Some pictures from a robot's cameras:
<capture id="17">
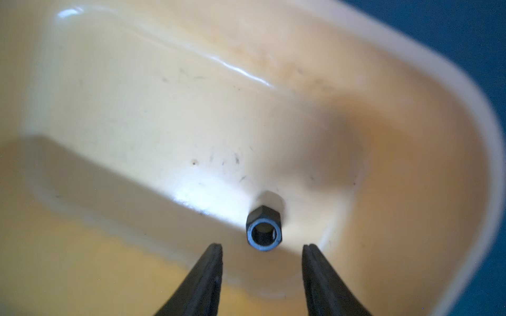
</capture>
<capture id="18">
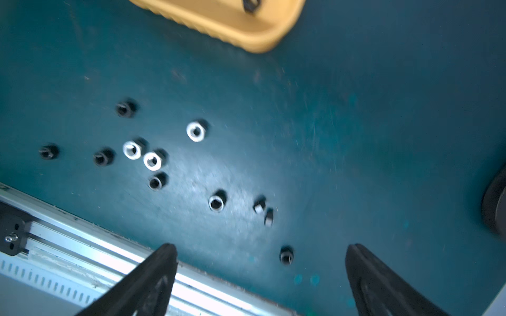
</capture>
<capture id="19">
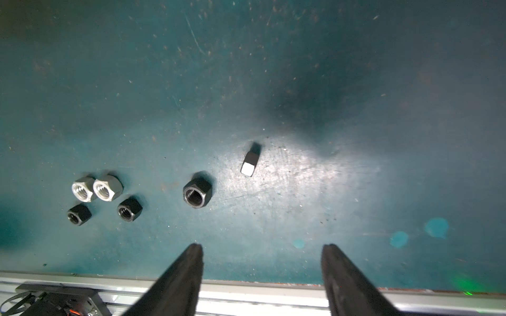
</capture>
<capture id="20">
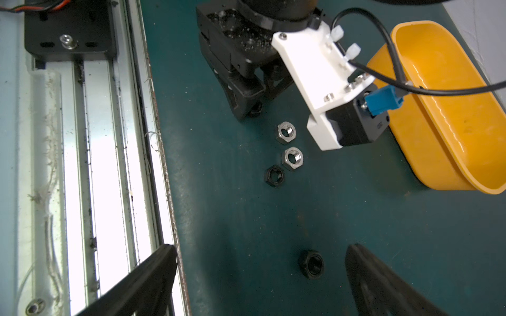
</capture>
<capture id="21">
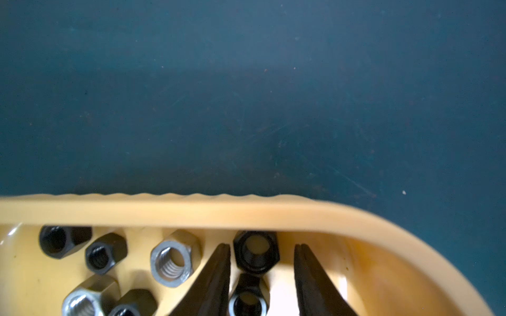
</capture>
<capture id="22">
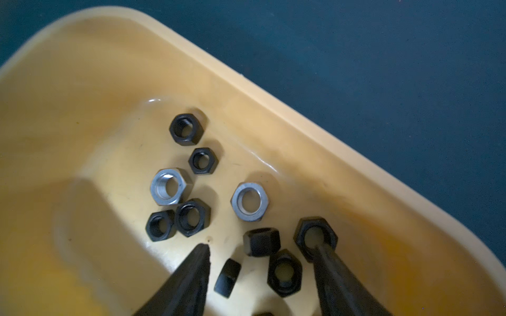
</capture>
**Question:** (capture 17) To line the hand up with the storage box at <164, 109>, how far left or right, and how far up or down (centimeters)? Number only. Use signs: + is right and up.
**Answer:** [-6.5, 5.9]

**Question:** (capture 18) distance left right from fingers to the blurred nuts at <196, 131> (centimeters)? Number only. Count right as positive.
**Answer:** -9.3

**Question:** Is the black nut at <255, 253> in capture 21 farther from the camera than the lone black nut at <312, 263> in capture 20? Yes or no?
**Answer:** no

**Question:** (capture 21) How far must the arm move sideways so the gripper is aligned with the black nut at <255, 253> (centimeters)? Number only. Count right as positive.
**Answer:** -0.2

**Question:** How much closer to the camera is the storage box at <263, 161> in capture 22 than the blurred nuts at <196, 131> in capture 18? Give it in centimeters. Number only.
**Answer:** 12.9

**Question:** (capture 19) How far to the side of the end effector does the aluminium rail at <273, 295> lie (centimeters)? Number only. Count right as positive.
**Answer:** 1.8

